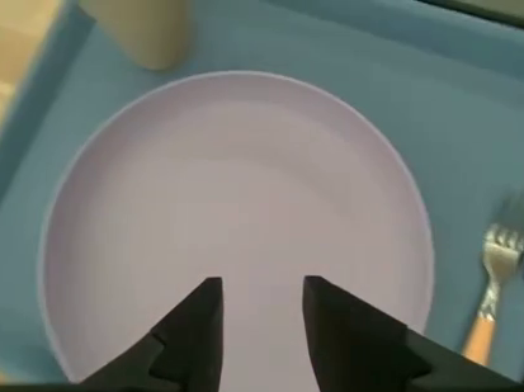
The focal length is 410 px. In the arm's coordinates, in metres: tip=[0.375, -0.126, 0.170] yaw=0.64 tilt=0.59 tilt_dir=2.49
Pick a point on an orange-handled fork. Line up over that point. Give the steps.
Orange-handled fork: pixel (492, 286)
Where the gripper would land: (288, 307)
Offset right in the image ≈ 0.131 m
Offset up in the image ≈ 0.013 m
Image right, in the arm's axes = (cos(yaw), sin(yaw)) = (cos(0.64), sin(0.64)) = (0.802, 0.597)
Image up, in the arm's axes = (-sin(yaw), cos(yaw)) = (-0.597, 0.802)
Move = offset right · image right + offset up · image up = 0.131 · (0.802, 0.597) + 0.013 · (-0.597, 0.802) = (0.097, 0.089) m
Goal = tip + move = (0.375, -0.126) + (0.097, 0.089) = (0.472, -0.037) m
Length of the move = √(0.097² + 0.089²) = 0.132 m
Lined up before moving (within 0.02 m)? 0.132 ≥ 0.02, so no
